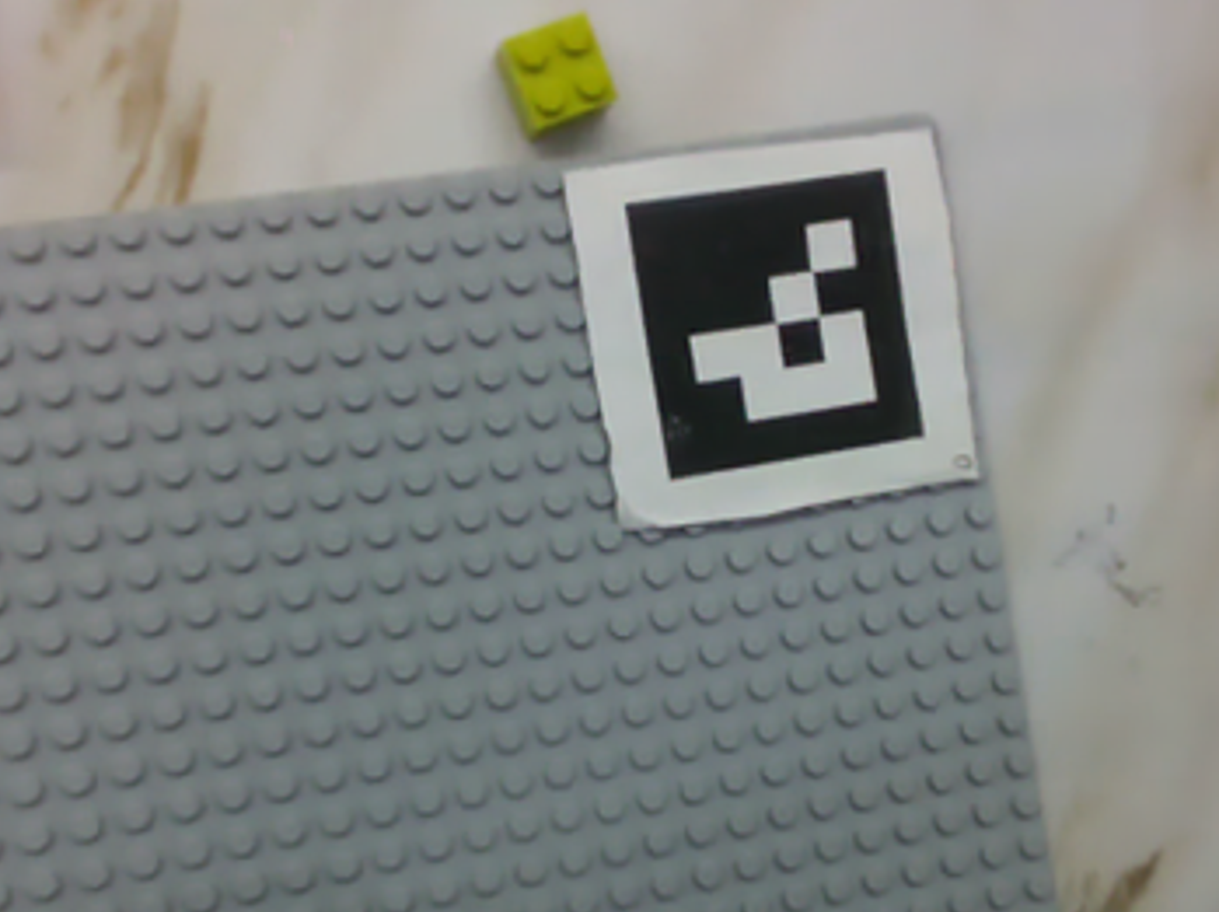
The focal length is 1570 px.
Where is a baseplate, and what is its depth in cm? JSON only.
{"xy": [117, 690], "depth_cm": 26.5}
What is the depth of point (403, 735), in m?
0.276
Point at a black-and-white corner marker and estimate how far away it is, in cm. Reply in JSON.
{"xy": [766, 267], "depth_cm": 28.8}
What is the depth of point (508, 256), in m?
0.280
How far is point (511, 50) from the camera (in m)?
0.272
